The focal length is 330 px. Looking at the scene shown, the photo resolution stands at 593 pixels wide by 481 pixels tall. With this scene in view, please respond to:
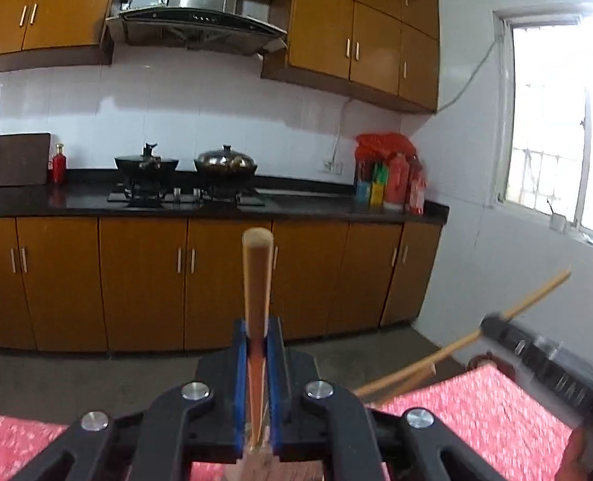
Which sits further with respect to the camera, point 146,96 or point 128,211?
point 146,96

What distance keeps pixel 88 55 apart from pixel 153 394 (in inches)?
64.69

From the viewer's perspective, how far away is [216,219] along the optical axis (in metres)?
1.35

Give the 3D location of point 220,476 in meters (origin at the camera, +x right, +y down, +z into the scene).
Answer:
(-0.093, 0.321, 0.349)

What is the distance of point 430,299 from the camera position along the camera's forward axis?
2047mm

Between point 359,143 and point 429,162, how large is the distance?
0.50 meters

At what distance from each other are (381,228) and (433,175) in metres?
0.67

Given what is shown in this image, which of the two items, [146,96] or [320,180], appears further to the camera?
[320,180]

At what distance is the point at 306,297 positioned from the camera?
5.479 ft

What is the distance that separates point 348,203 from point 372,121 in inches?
28.69

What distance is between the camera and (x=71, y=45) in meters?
1.00

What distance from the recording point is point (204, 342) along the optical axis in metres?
1.51

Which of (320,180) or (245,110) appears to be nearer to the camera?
(245,110)

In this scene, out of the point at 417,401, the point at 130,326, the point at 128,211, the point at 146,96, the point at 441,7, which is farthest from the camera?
the point at 441,7

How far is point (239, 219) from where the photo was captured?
54.80 inches

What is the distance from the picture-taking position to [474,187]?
1.74 m

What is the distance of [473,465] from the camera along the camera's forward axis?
51mm

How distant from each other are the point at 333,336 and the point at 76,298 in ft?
4.77

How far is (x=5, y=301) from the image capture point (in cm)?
100.0

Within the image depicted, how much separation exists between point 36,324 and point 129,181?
2.709ft

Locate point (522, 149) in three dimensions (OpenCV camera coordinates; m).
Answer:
(1.386, -0.546, 1.576)

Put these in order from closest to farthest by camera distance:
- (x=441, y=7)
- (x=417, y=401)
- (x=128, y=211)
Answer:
1. (x=417, y=401)
2. (x=128, y=211)
3. (x=441, y=7)

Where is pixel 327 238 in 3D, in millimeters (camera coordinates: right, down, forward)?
(153, -8, 1611)
